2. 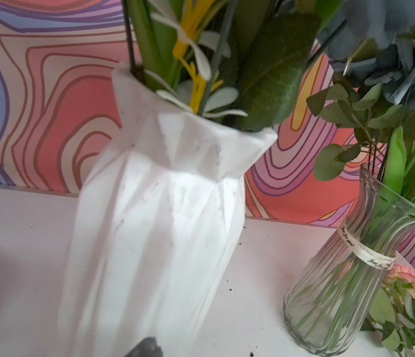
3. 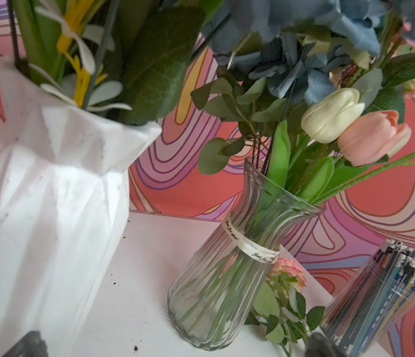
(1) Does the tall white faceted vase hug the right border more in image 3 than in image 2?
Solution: no
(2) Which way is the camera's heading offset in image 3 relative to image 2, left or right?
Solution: right
